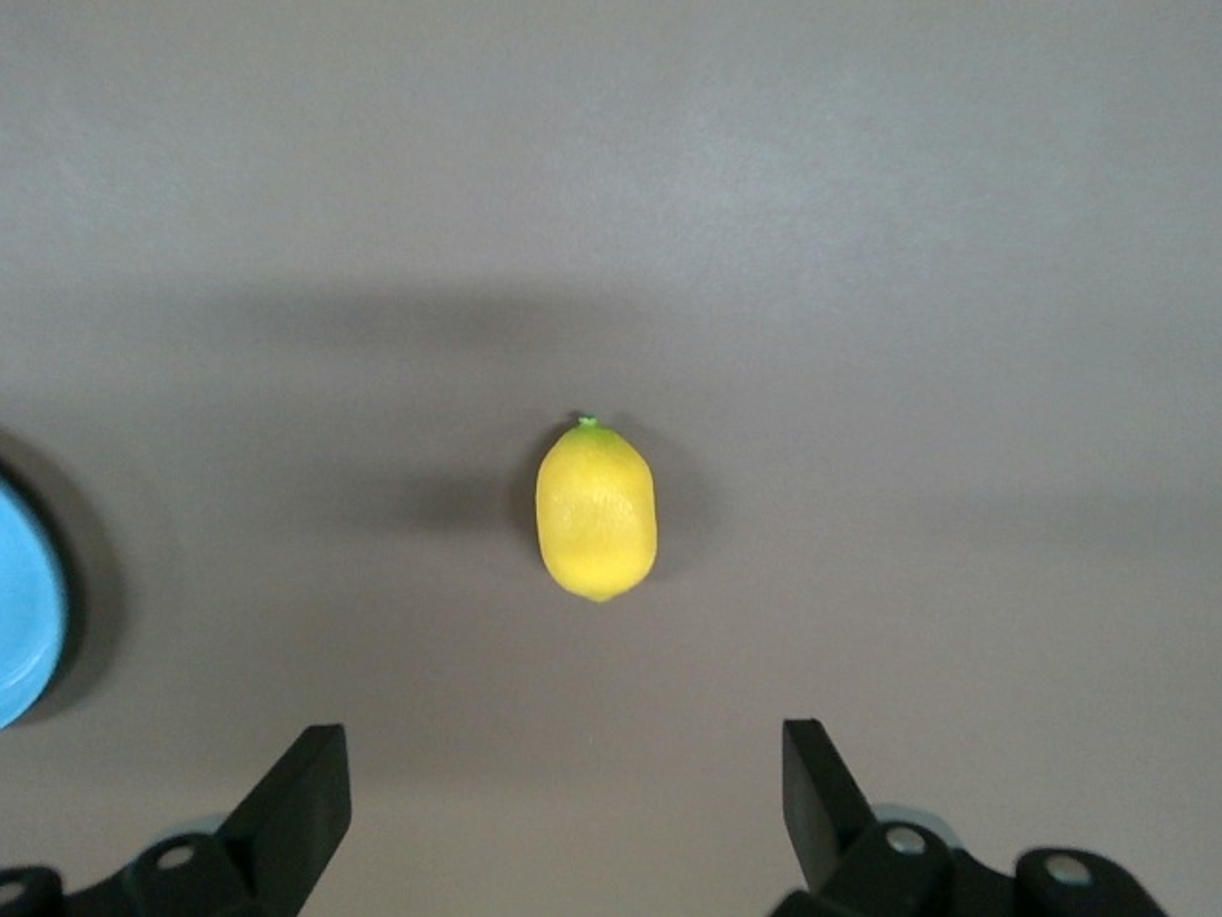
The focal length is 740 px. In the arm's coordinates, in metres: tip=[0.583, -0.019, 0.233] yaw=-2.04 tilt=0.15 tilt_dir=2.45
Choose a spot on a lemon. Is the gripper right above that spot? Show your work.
Lemon: at (596, 514)
Where the gripper would land: (600, 485)
Offset right in the image: about -0.003 m
Offset up in the image: about -0.013 m
Image right, in the arm's axes = (cos(yaw), sin(yaw)) = (cos(-2.04), sin(-2.04)) = (-0.452, -0.892)
Image up, in the arm's axes = (-sin(yaw), cos(yaw)) = (0.892, -0.452)
Move = offset right * image right + offset up * image up = -0.003 * (-0.452, -0.892) + (-0.013) * (0.892, -0.452) = (-0.010, 0.009) m
Goal = tip + move = (0.583, -0.019) + (-0.010, 0.009) = (0.573, -0.010) m
Length of the move = sqrt((-0.010)^2 + 0.009^2) = 0.013 m
Lined up (within 0.02 m)? 0.013 < 0.02, so yes
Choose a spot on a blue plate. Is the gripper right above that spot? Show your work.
Blue plate: at (31, 574)
Where the gripper would land: (600, 485)
Offset right in the image: about -0.319 m
Offset up in the image: about -0.059 m
Image right, in the arm's axes = (cos(yaw), sin(yaw)) = (cos(-2.04), sin(-2.04)) = (-0.452, -0.892)
Image up, in the arm's axes = (-sin(yaw), cos(yaw)) = (0.892, -0.452)
Move = offset right * image right + offset up * image up = -0.319 * (-0.452, -0.892) + (-0.059) * (0.892, -0.452) = (0.092, 0.311) m
Goal = tip + move = (0.583, -0.019) + (0.092, 0.311) = (0.675, 0.292) m
Length of the move = sqrt(0.092^2 + 0.311^2) = 0.324 m
Lined up (within 0.02 m)? 0.324 >= 0.02, so no
